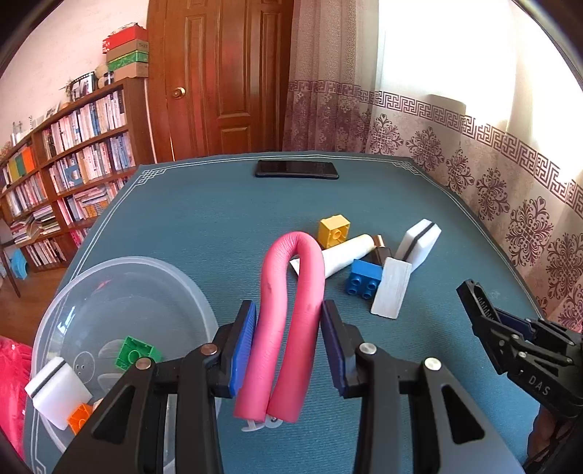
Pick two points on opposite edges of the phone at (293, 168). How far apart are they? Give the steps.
Actual size ≈ 16.3 cm
Endpoints: (256, 167), (336, 170)
Size in the image = √((336 − 256)² + (170 − 167)²) = 80 px
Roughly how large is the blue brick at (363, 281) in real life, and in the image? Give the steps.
Actual size ≈ 3.4 cm
Endpoints: (359, 295), (369, 262)
Size in the image = √((369 − 359)² + (295 − 262)²) = 34 px
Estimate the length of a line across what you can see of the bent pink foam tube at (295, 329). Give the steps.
Actual size ≈ 3.0 cm
Endpoints: (258, 322), (317, 334)
Size in the image = √((317 − 258)² + (334 − 322)²) = 60 px
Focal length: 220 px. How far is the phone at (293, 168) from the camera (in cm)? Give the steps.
Depth = focal length × actual size ÷ size in the image = 220 × 16.3 ÷ 80 = 44.8 cm
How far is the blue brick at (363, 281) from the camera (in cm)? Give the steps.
Depth = focal length × actual size ÷ size in the image = 220 × 3.4 ÷ 34 = 22.0 cm
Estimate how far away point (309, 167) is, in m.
0.438
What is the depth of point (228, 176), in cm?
41.5
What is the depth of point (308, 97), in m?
0.713
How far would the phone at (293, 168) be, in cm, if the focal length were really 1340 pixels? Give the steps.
Depth = focal length × actual size ÷ size in the image = 1340 × 16.3 ÷ 80 = 273.0 cm
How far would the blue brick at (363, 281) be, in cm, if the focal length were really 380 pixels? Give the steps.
Depth = focal length × actual size ÷ size in the image = 380 × 3.4 ÷ 34 = 38.0 cm
